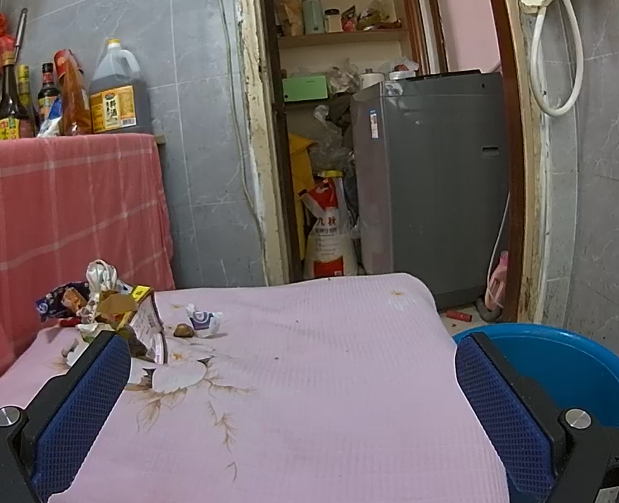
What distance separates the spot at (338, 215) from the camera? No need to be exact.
183 centimetres
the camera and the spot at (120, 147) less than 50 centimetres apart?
nope
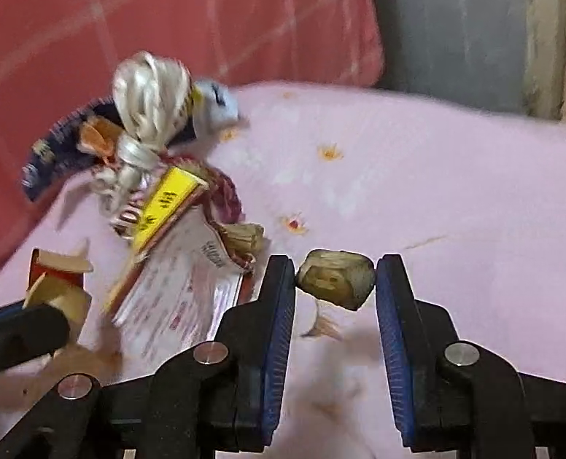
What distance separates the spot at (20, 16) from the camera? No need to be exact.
22 centimetres
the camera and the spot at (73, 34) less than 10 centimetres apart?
nope
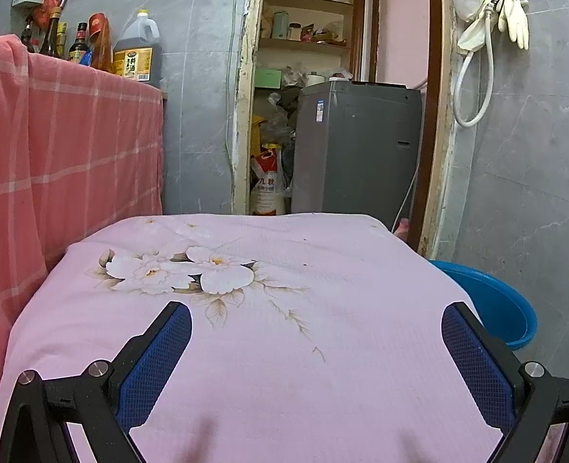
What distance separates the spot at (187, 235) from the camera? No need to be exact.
39 centimetres
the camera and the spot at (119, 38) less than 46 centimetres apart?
nope
